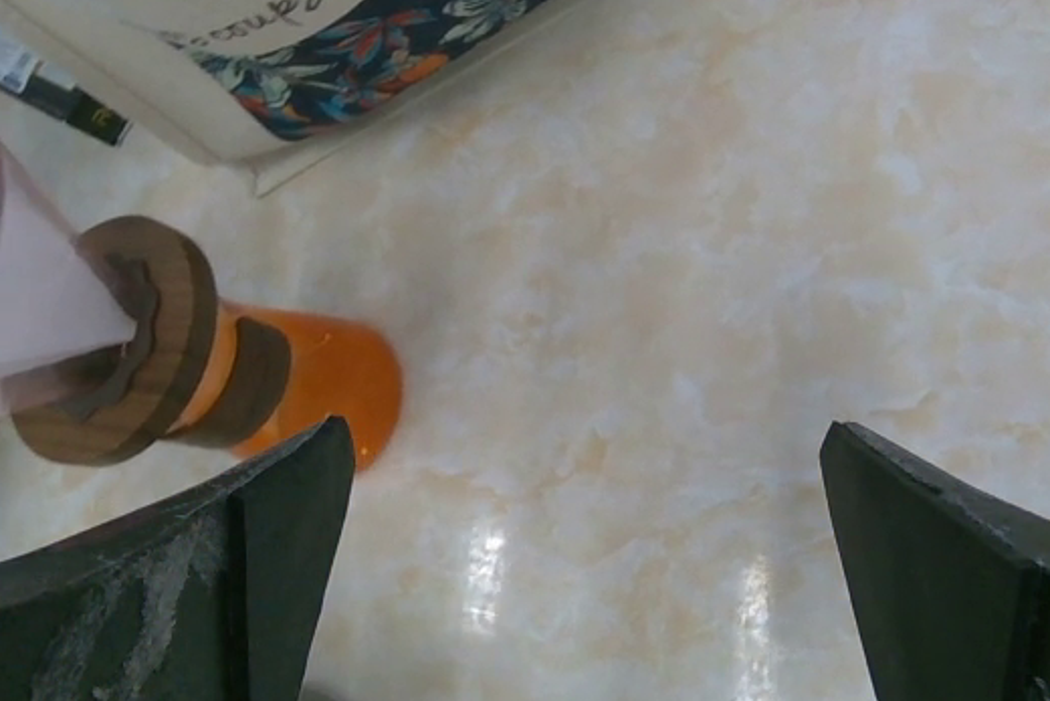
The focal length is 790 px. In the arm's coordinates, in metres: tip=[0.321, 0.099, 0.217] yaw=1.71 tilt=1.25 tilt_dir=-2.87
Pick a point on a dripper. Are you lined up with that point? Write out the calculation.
Dripper: at (23, 295)
Going straight down, the gripper lands at: (777, 537)
Gap right in the picture ≈ -0.187 m
Gap up in the picture ≈ 0.058 m
Picture right, in the arm's axes = (cos(yaw), sin(yaw)) = (cos(1.71), sin(1.71)) = (-0.139, 0.990)
Picture up, in the arm's axes = (-sin(yaw), cos(yaw)) = (-0.990, -0.139)
Move = gap right × picture right + gap up × picture up = -0.187 × (-0.139, 0.990) + 0.058 × (-0.990, -0.139) = (-0.031, -0.193) m
New position = tip + move = (0.321, 0.099) + (-0.031, -0.193) = (0.290, -0.094) m
Distance to move = √((-0.031)² + (-0.193)²) = 0.195 m
Lined up (within 0.02 m)? 0.195 ≥ 0.02, so no
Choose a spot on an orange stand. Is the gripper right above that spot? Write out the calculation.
Orange stand: at (316, 388)
Going straight down, the gripper lands at: (777, 537)
Gap right in the picture ≈ -0.198 m
Gap up in the picture ≈ 0.068 m
Picture right, in the arm's axes = (cos(yaw), sin(yaw)) = (cos(1.71), sin(1.71)) = (-0.139, 0.990)
Picture up, in the arm's axes = (-sin(yaw), cos(yaw)) = (-0.990, -0.139)
Move = gap right × picture right + gap up × picture up = -0.198 × (-0.139, 0.990) + 0.068 × (-0.990, -0.139) = (-0.040, -0.205) m
New position = tip + move = (0.321, 0.099) + (-0.040, -0.205) = (0.281, -0.106) m
Distance to move = √((-0.040)² + (-0.205)²) = 0.209 m
Lined up (within 0.02 m)? 0.209 ≥ 0.02, so no
